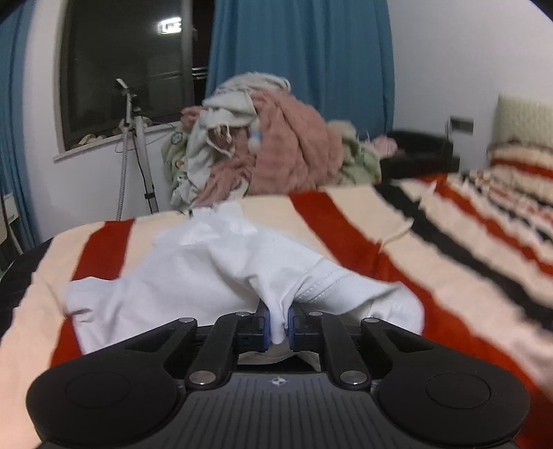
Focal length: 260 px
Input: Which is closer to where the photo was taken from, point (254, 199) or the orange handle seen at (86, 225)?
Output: no orange handle in this image
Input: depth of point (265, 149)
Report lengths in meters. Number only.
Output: 0.965
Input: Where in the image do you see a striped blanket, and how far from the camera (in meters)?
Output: (363, 249), 0.379 m
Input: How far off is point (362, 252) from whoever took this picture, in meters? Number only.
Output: 0.369
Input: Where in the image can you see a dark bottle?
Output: no dark bottle in view
